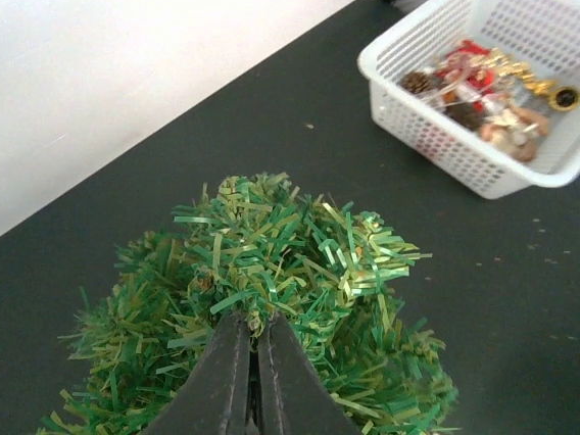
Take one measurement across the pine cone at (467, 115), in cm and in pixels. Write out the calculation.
Physical size: about 4.7 cm
Edges: (452, 105), (481, 124)
Size in pixels = sqrt((481 - 452)^2 + (124 - 105)^2) = 35 px
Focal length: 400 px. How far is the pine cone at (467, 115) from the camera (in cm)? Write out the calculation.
Distance = focal length * physical size / size in pixels = 400 * 4.7 / 35 = 53.7 cm
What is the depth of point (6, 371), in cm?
39.8
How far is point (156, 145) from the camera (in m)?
0.542
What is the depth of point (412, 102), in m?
0.448
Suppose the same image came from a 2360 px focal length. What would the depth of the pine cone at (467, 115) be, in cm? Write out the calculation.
Distance = focal length * physical size / size in pixels = 2360 * 4.7 / 35 = 316.9 cm
